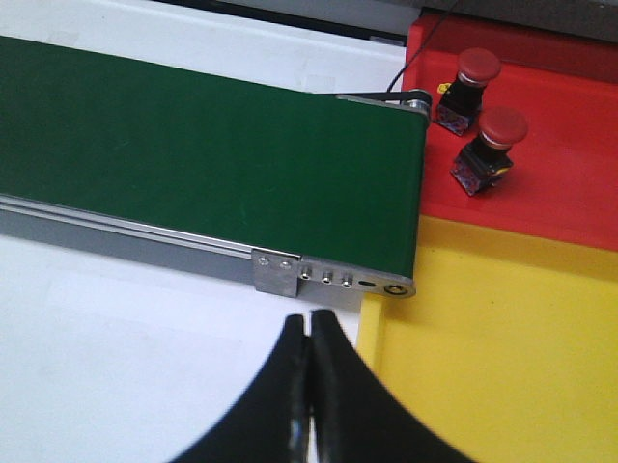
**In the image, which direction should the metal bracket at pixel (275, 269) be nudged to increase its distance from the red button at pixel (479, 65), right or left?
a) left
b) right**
a)

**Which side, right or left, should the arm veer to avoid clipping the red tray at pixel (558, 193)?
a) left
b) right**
a)

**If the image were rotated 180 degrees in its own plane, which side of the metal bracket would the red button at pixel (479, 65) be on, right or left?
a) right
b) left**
b)

